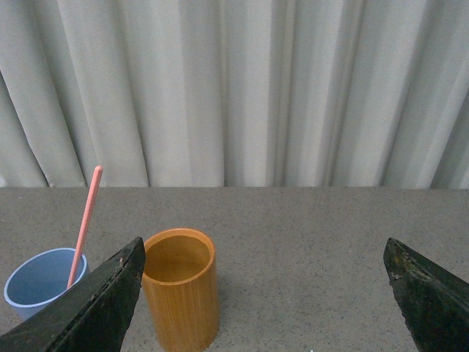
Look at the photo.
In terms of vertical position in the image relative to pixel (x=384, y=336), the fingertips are further up.
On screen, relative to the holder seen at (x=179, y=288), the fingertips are higher.
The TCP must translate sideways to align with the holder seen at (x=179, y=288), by 6.1 centimeters left.
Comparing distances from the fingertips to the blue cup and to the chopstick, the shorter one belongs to the chopstick.
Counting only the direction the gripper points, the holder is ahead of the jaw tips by 11.4 centimeters.
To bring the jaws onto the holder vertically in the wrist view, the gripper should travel 16.1 centimeters down.
